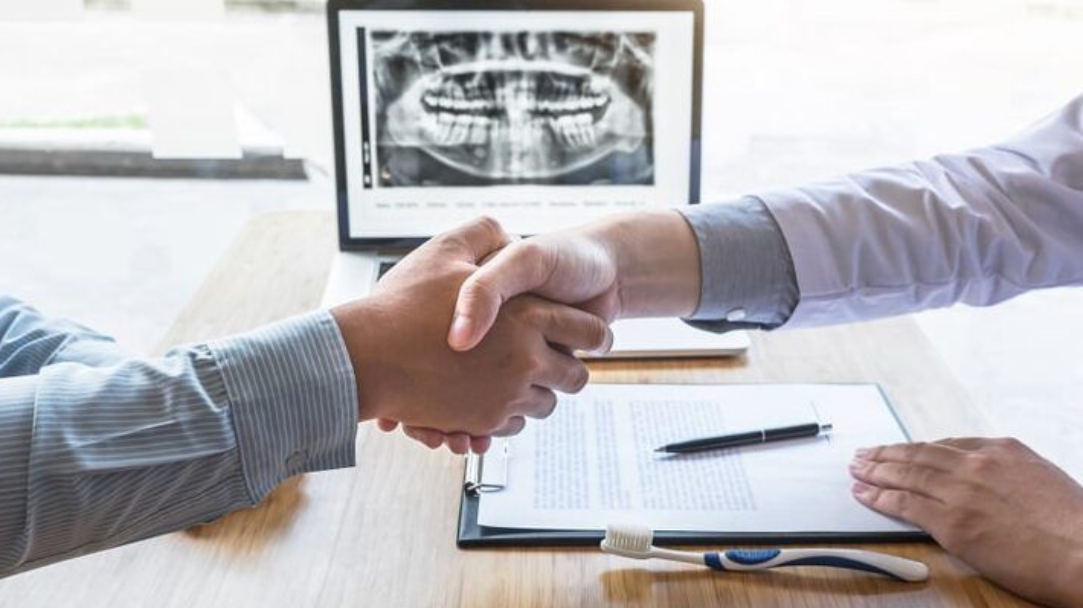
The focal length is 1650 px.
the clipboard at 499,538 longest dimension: 29.7 centimetres.
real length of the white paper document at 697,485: 27.7 centimetres.
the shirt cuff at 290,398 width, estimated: 7.5 centimetres.
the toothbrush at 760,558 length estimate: 19.7 centimetres.
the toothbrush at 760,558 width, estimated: 1.1 centimetres.
